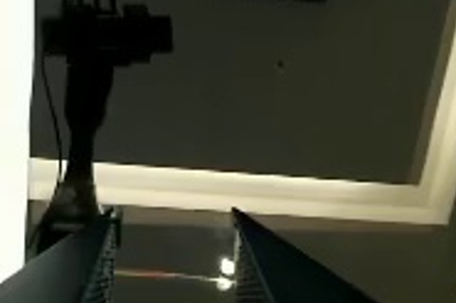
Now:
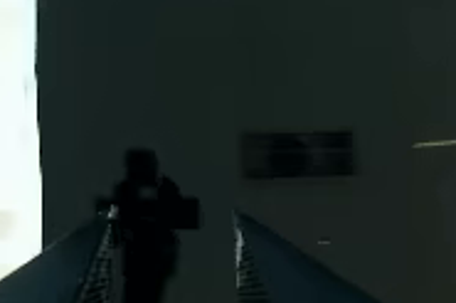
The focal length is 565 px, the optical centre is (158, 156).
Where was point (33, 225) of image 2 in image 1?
[21, 95]
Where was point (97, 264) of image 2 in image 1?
on the gripper
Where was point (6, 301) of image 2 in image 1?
on the gripper
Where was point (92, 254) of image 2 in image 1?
on the gripper
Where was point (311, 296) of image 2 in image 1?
on the gripper
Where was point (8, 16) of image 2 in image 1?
out of view
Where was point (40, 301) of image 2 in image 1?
on the gripper
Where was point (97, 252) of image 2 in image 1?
on the gripper
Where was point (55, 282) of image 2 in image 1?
on the gripper
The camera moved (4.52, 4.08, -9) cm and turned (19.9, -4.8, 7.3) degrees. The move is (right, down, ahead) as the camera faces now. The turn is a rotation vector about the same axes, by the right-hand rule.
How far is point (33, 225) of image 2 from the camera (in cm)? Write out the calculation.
In image 1: (21, 95)
Lens distortion: small
Without the rotation = (21, 95) rotated by (-19.9, 4.8, -7.3) degrees = (73, 308)
Parallax in y = 308 - 225 = 83 px
Pixels from centre = 308 - 156 = 152 px
Depth = (focal length * move down - pixels from centre * move ahead) / parallax = (565 * 4.08 - 152 * (-9)) / 83 = (2305.2 - (-1368)) / 83 = 3673.2 / 83 = 44.3 cm
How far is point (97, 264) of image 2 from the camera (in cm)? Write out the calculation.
In image 1: it moves with the camera, so can't triangulate
Estimated depth: about 14.2 cm
